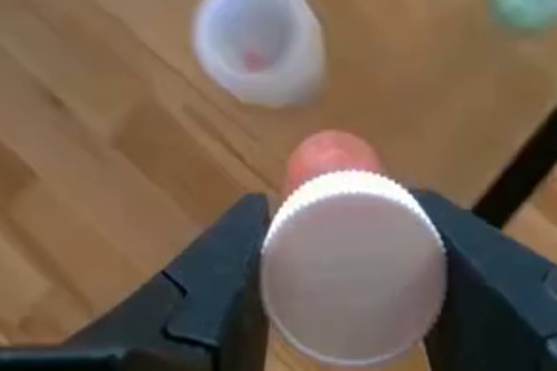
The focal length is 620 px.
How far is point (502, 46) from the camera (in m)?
0.21
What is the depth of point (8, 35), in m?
0.38
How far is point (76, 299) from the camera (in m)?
0.37
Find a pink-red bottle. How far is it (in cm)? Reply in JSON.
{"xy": [348, 253], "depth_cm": 8.4}
